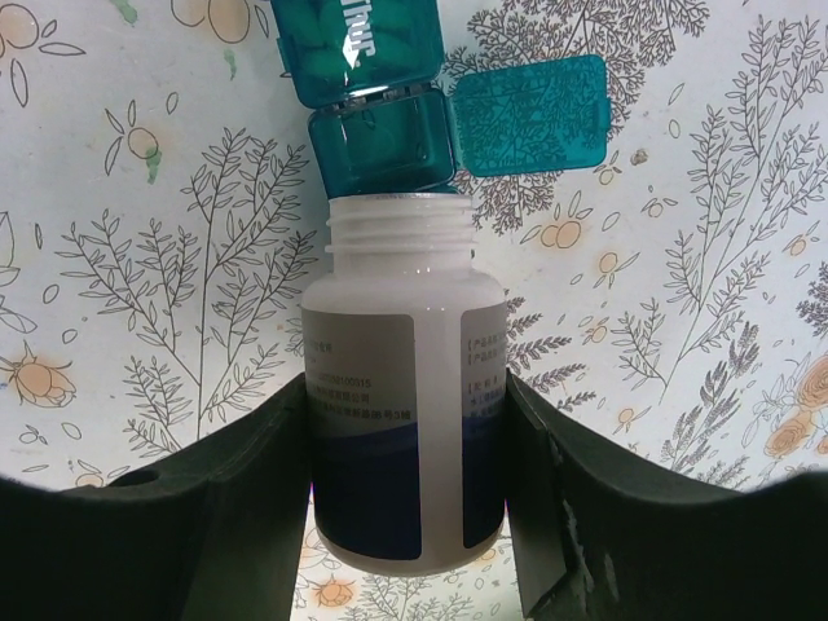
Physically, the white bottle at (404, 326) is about 0.085 metres in length.
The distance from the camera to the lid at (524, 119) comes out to 0.134 metres.
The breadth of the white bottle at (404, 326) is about 0.046 metres.
